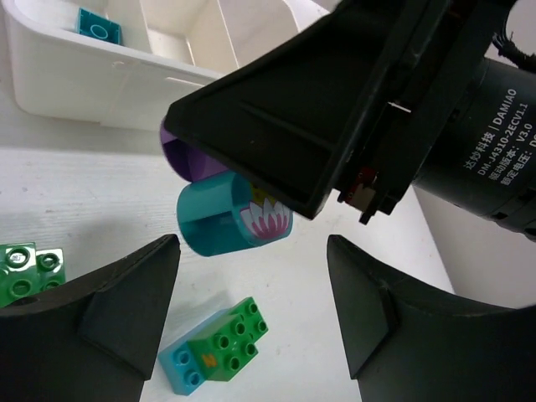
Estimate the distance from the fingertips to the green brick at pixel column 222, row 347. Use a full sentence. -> The separation between the fingertips and the green brick at pixel column 222, row 347 measures 10.4 centimetres.
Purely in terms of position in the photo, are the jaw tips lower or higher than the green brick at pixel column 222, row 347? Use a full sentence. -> The jaw tips are higher in the photo.
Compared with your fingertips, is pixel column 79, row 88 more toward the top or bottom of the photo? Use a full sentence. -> Pixel column 79, row 88 is closer to the top edge than the fingertips.
